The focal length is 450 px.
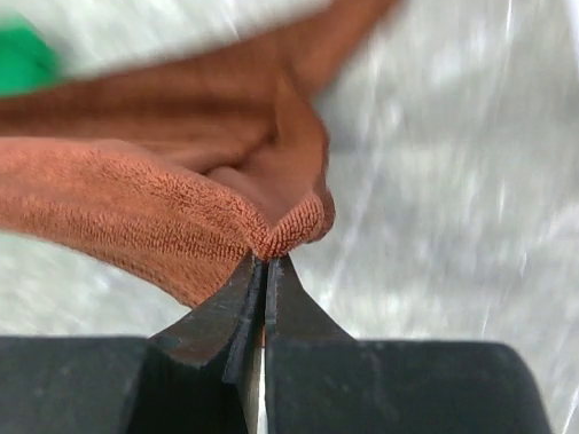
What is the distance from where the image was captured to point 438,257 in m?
0.436

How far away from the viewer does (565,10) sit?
0.427m

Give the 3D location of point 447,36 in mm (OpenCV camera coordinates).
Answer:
(163, -186, 457)

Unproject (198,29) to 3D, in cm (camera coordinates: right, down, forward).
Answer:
(-11.1, -23.1, 54.5)

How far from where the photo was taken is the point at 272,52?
49.1 cm

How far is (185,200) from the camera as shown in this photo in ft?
0.540

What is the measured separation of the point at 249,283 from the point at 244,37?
46.0 centimetres

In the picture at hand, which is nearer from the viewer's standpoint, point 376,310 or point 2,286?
point 376,310

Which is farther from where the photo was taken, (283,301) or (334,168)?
(334,168)

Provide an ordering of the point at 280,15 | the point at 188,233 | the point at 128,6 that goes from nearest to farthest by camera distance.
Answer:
1. the point at 188,233
2. the point at 280,15
3. the point at 128,6

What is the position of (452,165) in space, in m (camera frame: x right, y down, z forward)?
(0.160, -0.051, 0.442)

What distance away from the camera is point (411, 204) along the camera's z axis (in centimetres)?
44.9

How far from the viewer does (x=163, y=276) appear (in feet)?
0.580

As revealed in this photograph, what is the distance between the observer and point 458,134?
443mm

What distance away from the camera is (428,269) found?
17.21 inches

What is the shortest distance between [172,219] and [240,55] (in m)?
0.366

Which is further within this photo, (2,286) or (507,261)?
(2,286)

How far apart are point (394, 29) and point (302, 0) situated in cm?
11.5

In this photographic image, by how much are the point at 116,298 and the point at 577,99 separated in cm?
53.0

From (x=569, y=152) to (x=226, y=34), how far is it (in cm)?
38.8

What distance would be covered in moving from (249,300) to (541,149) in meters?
0.412

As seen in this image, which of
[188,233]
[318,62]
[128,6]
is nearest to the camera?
[188,233]

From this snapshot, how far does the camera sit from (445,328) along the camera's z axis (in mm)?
427
